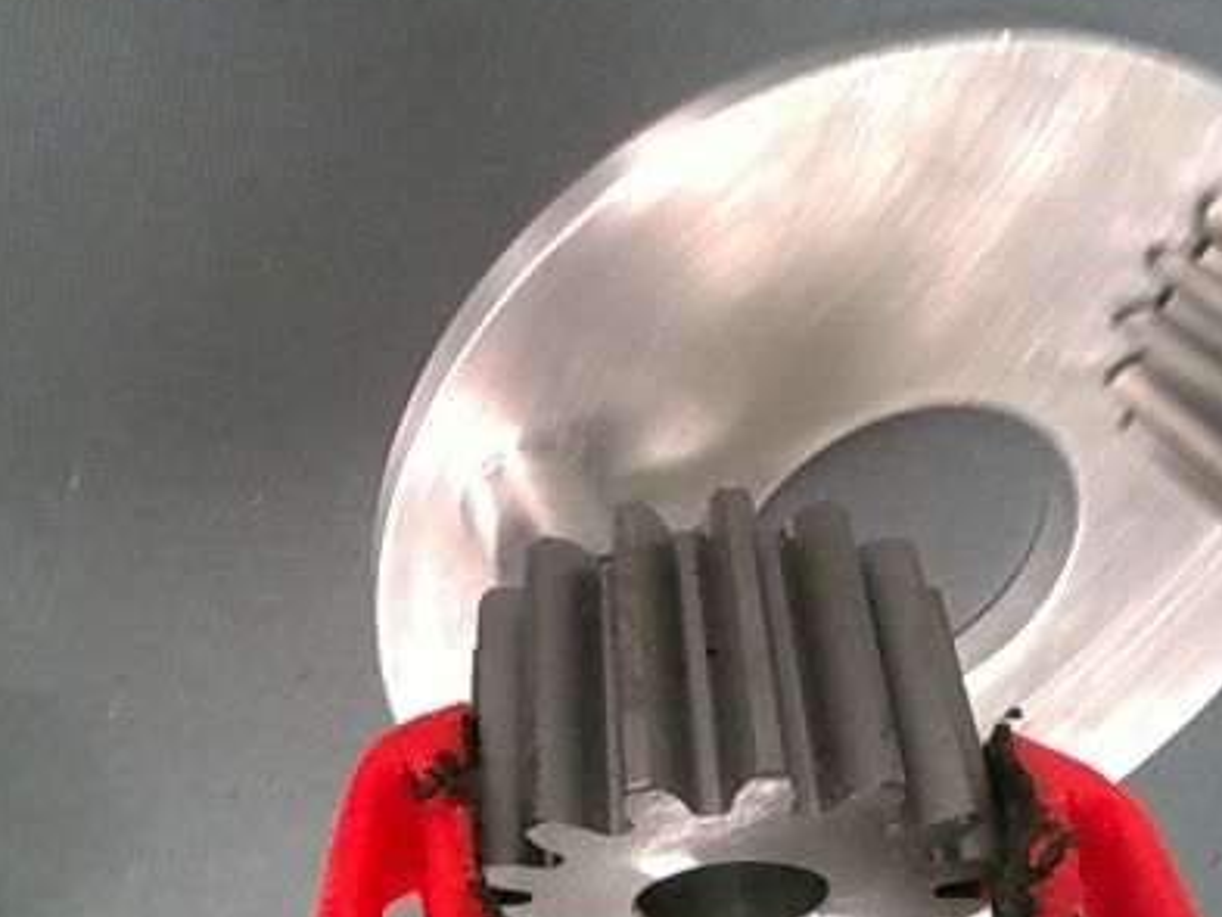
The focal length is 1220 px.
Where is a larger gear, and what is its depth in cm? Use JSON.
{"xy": [738, 784], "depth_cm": 8.1}
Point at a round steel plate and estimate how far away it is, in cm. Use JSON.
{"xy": [853, 240], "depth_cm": 13.2}
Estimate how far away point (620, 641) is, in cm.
8.8
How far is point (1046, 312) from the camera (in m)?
0.143
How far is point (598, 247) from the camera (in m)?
0.126
